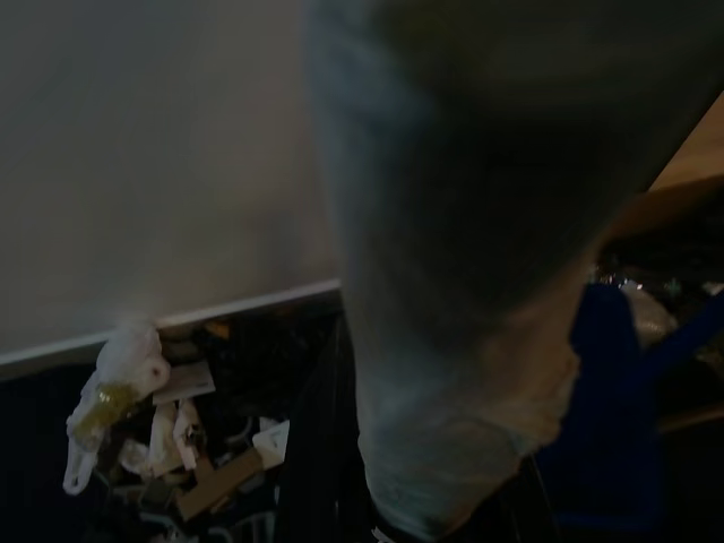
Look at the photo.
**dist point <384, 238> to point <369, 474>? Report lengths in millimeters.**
Roughly 36 millimeters.

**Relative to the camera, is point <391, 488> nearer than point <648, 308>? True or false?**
True

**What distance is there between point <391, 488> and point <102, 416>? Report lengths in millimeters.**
roughly 720 millimeters

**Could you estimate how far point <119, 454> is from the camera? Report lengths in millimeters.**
Roughly 685 millimeters.

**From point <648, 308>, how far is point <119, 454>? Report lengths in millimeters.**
Best guess: 809 millimeters.

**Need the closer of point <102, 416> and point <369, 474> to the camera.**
Point <369, 474> is the nearer one.

